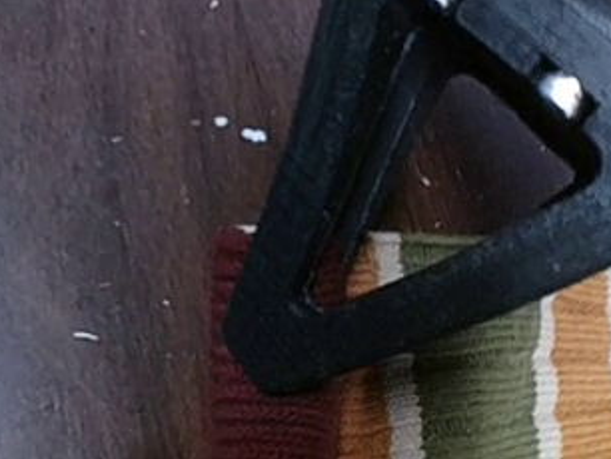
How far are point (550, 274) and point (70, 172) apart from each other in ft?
0.279

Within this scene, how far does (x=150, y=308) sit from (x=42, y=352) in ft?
0.068

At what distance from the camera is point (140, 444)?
4.33 inches

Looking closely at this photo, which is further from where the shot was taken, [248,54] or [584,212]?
[248,54]

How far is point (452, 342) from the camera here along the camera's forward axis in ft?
0.421

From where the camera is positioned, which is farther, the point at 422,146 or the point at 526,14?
the point at 422,146

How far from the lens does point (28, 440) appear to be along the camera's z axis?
104mm

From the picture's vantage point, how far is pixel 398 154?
0.115 m

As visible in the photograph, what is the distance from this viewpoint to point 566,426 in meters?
0.131

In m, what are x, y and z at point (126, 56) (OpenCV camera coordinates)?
(-0.036, -0.035, 0.130)

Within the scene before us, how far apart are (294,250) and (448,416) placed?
50mm

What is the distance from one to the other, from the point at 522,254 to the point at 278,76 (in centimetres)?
7.7

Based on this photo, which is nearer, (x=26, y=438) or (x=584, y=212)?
(x=584, y=212)

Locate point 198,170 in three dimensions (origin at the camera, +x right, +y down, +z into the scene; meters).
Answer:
(-0.020, -0.011, 0.128)

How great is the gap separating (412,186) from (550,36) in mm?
71

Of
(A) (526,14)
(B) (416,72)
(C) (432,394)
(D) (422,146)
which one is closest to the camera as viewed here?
(A) (526,14)

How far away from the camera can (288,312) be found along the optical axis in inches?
3.98

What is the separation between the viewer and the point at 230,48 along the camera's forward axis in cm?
13.8

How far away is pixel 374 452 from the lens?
119mm

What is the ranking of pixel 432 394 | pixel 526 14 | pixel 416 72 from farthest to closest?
pixel 432 394, pixel 416 72, pixel 526 14

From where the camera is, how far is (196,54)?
135 millimetres

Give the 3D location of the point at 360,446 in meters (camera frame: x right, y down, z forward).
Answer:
(0.010, 0.039, 0.118)
